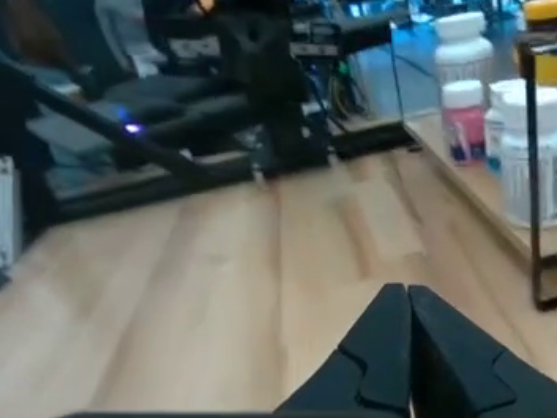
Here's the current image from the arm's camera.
The estimated depth of pixel (81, 401) from the camera is 390 millimeters.
The distance from the camera to pixel (518, 215) comes out to 358 millimeters.
Seen from the camera, pixel (325, 54) lies at a depth of 570 millimeters.
distance from pixel (406, 409) to pixel (518, 215) is roughly 340 millimeters
